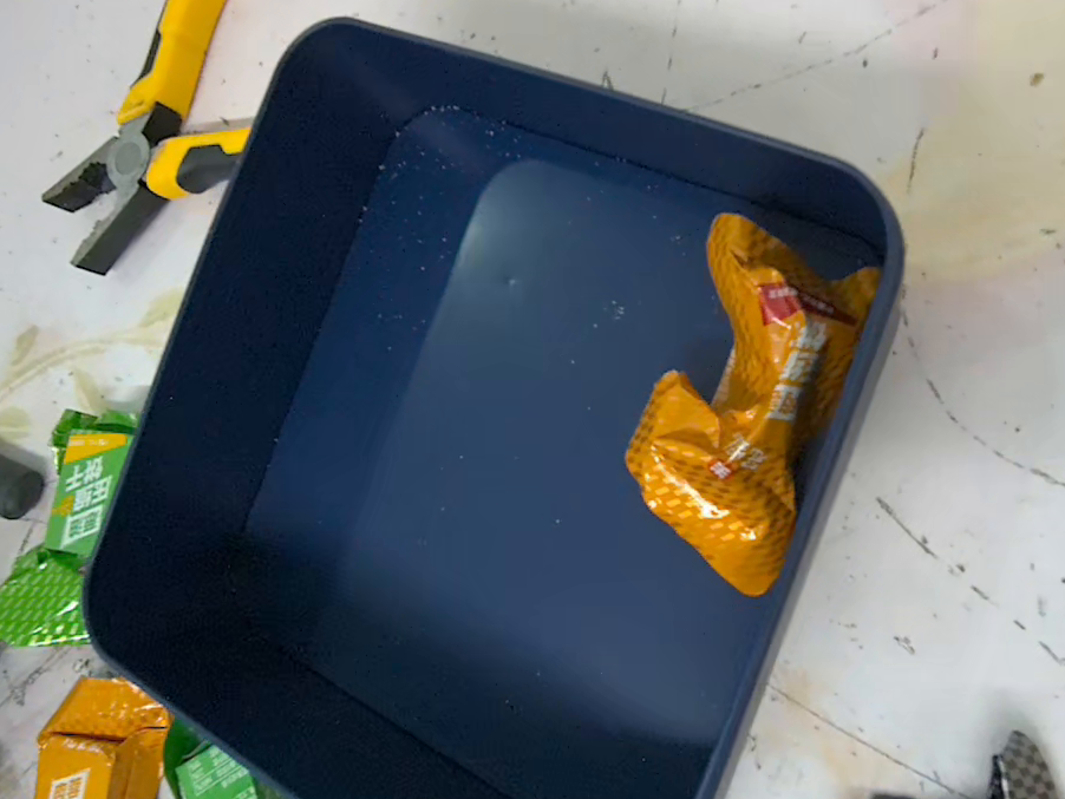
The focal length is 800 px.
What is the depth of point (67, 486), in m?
0.286
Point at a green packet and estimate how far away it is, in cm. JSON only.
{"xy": [38, 597], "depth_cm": 27.9}
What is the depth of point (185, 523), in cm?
25.5
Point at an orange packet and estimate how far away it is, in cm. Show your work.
Pixel: (707, 459)
Endpoints: (692, 544), (794, 254)
Size in pixels = √((794 - 692)² + (544 - 254)²) = 307 px
Physical size ≈ 8.0 cm
Depth = focal length · physical size / size in pixels = 800 · 8.0 / 307 = 20.8 cm
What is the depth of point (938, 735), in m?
0.213
